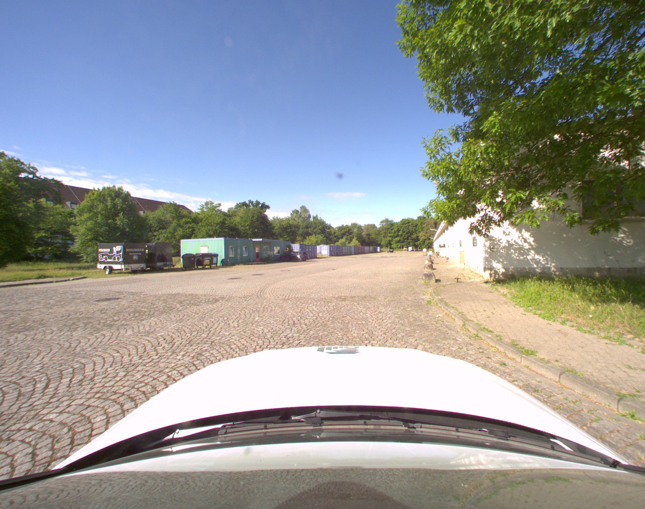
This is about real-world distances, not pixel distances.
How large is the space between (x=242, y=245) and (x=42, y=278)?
53.4 feet

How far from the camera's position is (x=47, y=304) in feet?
29.2

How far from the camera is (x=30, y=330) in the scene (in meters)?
5.80

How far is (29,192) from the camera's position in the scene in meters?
31.6

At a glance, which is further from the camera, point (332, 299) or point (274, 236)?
point (274, 236)

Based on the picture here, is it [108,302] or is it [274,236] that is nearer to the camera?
[108,302]

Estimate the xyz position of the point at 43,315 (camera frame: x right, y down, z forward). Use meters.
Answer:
(-7.29, 1.58, 7.19)

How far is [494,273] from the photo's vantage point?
9.21 m

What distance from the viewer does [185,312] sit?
6.92m

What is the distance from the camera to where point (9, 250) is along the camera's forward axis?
3083 cm

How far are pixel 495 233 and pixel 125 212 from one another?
5180cm

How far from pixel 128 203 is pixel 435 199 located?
162ft

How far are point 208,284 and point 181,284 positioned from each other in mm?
1497

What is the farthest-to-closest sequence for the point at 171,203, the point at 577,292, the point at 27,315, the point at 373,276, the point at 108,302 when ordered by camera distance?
the point at 171,203 → the point at 373,276 → the point at 108,302 → the point at 27,315 → the point at 577,292

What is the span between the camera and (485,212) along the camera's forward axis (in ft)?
22.6

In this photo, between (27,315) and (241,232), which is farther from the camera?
(241,232)

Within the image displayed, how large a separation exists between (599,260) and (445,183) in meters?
6.80

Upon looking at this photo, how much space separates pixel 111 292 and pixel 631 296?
647 inches

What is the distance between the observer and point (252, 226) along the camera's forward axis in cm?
6628

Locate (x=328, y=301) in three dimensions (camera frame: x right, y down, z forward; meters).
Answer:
(0.19, 1.36, 7.67)

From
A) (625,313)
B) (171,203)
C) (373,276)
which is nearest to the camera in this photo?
(625,313)

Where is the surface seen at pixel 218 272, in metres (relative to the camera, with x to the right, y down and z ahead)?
(-8.16, 1.40, 20.84)

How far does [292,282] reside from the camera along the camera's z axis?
12440 millimetres
